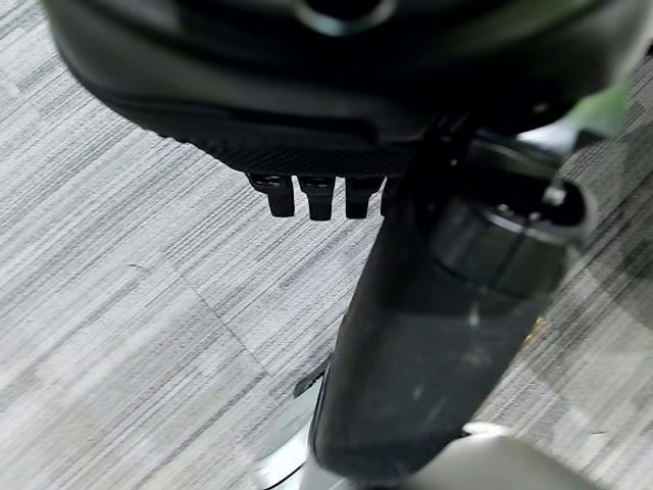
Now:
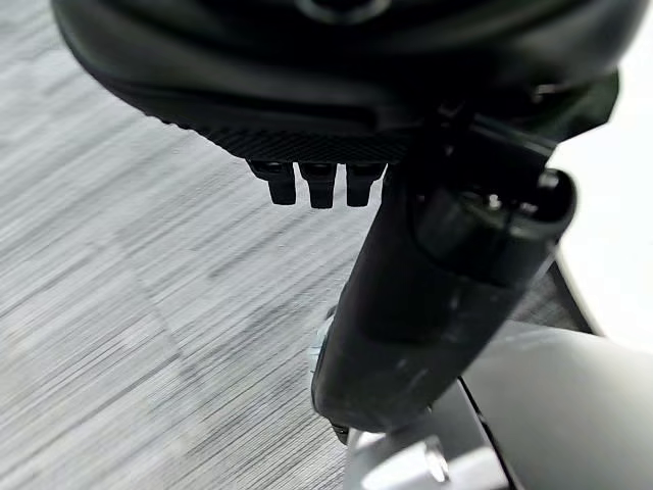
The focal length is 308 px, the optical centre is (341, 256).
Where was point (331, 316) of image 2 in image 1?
hidden
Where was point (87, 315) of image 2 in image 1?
[149, 347]
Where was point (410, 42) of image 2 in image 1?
on the gripper
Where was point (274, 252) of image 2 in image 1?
[348, 252]
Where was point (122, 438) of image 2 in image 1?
[220, 467]
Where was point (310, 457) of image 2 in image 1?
hidden
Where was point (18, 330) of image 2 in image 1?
[66, 375]
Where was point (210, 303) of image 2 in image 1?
[288, 315]
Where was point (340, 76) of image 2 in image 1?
on the gripper
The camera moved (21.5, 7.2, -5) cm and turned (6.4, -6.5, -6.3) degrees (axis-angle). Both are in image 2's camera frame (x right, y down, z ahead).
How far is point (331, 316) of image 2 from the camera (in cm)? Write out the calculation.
Match in image 1: hidden, so can't triangulate
Depth by eye ~ 60.6 cm
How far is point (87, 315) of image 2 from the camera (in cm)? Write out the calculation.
Match in image 1: (149, 347)
Lens distortion: small
Without the rotation = (149, 347) rotated by (-6.4, 6.5, 6.3) degrees = (179, 359)
Shift in x = 179 - 87 = 92 px
Pixels from centre = 179 - 341 = -162 px
Depth = (focal length * move right - pixels from centre * move ahead) / shift = (308 * 21.5 - (-162) * (-5)) / 92 = (6622 - 810) / 92 = 5812 / 92 = 63.2 cm
